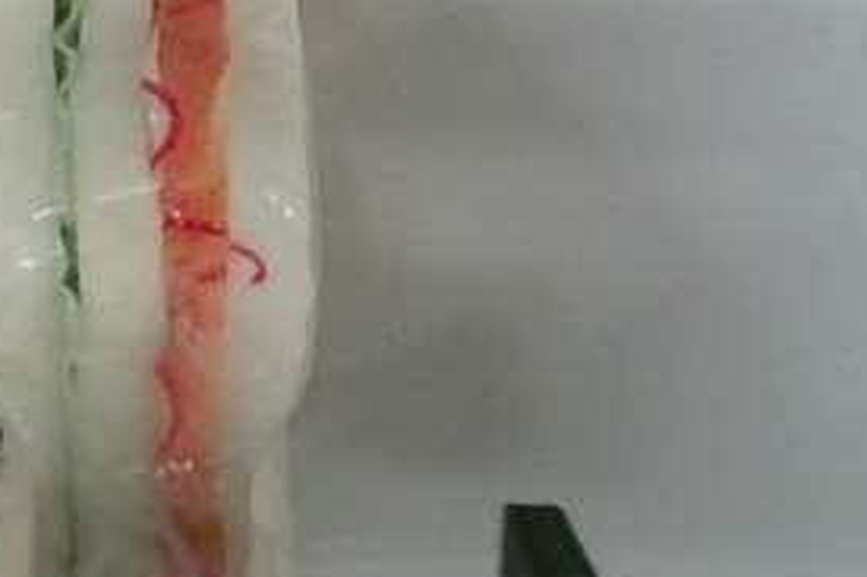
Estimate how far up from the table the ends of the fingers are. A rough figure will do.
approximately 9cm
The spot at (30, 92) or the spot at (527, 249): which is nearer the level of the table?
the spot at (527, 249)
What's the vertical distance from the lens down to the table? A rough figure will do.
approximately 23cm
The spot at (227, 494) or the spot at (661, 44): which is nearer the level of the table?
the spot at (661, 44)
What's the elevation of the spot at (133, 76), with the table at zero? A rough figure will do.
approximately 7cm
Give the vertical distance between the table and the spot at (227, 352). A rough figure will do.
approximately 9cm
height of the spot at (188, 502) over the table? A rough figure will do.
approximately 9cm
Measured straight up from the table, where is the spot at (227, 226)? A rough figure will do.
approximately 8cm
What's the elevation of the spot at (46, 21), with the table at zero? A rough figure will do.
approximately 6cm
